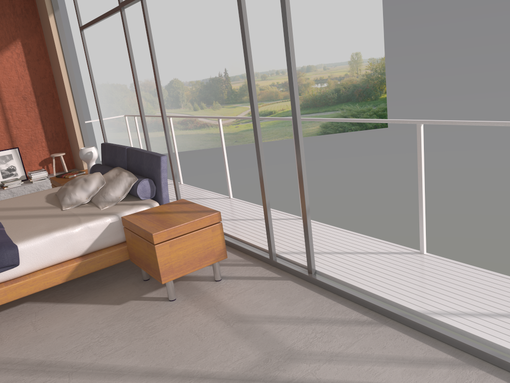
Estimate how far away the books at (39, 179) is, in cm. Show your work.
Opposite edges: (30, 181), (49, 178)
Actual size ≈ 31.2 cm
Apparent size = √((49 − 30)² + (181 − 178)²) = 19 px
Focal length ≈ 440 px
Distance from the camera = focal length × actual size / apparent size = 440 × 31.2 / 19 = 722.5 cm
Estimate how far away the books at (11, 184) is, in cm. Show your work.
Opposite edges: (0, 186), (22, 183)
Actual size ≈ 36.6 cm
Apparent size = √((22 − 0)² + (186 − 183)²) = 22 px
Distance from the camera = focal length × actual size / apparent size = 440 × 36.6 / 22 = 732.0 cm
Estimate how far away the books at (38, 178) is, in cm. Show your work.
Opposite edges: (30, 179), (48, 176)
Actual size ≈ 28.8 cm
Apparent size = √((48 − 30)² + (179 − 176)²) = 18 px
Distance from the camera = focal length × actual size / apparent size = 440 × 28.8 / 18 = 704.0 cm
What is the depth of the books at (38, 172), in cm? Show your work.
Opposite edges: (27, 173), (46, 171)
Actual size ≈ 31.4 cm
Apparent size = √((46 − 27)² + (173 − 171)²) = 19 px
Distance from the camera = focal length × actual size / apparent size = 440 × 31.4 / 19 = 727.2 cm
